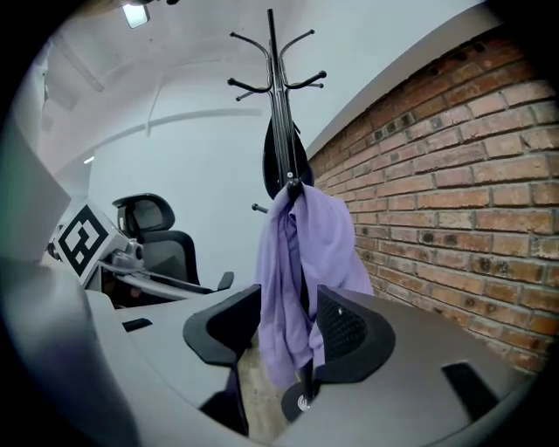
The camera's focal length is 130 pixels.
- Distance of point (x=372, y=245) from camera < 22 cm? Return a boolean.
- False
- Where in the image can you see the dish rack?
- I can't tell, because I don't see any dish rack.
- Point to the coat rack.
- (x=278, y=114)
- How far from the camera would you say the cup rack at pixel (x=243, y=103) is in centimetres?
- I can't tell, because I don't see any cup rack.
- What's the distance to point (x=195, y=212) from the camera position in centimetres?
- Relative to the camera, point (x=195, y=212) sits at a depth of 100.9 cm.
